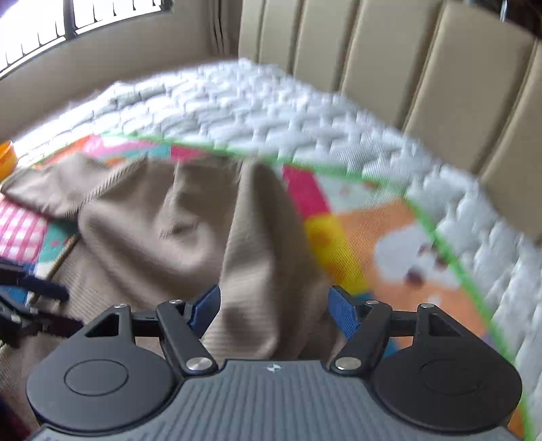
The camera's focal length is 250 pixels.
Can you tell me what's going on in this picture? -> A dark two-fingered gripper is held over a rumpled greyish cloth that lies on a multicoloured mat with a green edge.
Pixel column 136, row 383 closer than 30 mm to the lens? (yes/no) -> No.
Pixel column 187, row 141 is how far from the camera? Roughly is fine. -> 351 mm.
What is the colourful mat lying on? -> A white, quilted-looking surface
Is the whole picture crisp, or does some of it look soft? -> Much of it looks soft and blurry, especially the cloth and the background.
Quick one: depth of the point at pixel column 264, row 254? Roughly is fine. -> 156 mm.
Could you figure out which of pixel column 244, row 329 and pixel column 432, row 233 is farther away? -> Pixel column 432, row 233.
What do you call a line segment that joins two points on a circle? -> It is called a chord.
